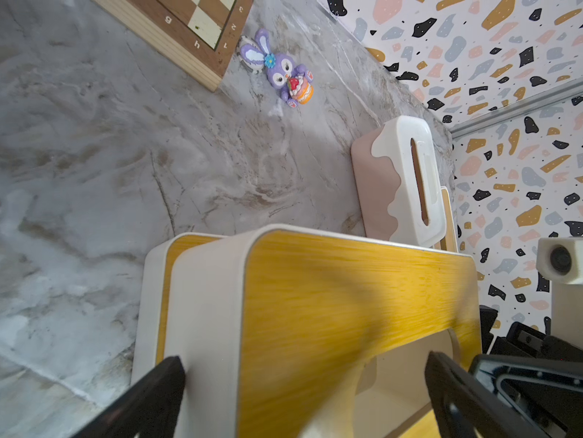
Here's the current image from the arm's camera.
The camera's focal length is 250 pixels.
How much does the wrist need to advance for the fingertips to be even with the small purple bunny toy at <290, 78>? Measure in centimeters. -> 28.5 centimeters
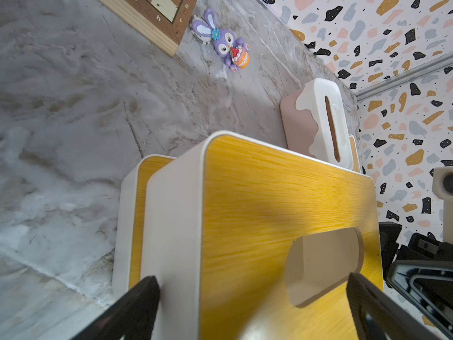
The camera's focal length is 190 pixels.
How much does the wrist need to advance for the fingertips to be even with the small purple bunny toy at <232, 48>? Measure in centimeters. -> 29.3 centimeters
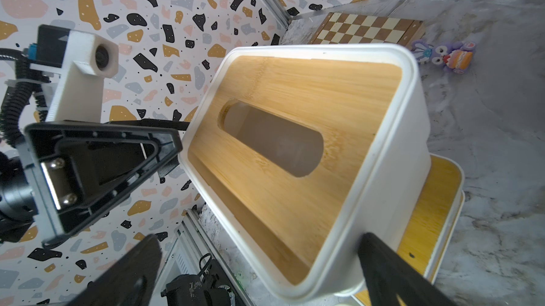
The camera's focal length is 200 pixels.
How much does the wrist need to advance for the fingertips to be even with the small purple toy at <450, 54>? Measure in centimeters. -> 27.9 centimeters
